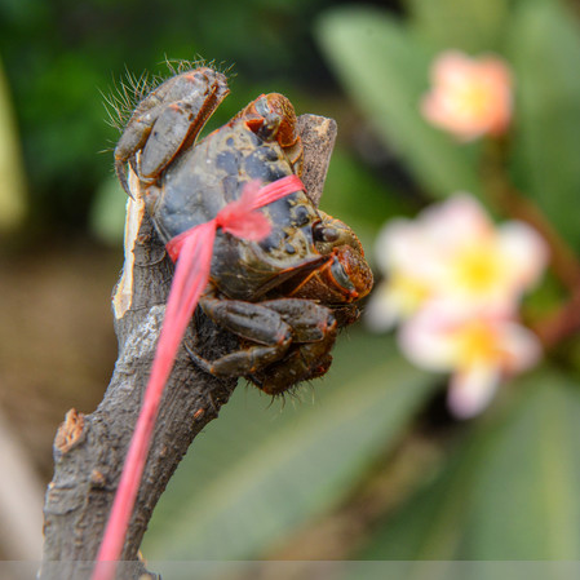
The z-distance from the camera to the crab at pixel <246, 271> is 15.5 centimeters.
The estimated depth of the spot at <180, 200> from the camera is 15.8 centimeters.
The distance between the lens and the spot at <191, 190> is 15.8 centimeters.
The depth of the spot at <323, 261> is 16.3 centimeters.
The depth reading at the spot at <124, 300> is 15.6 centimeters.
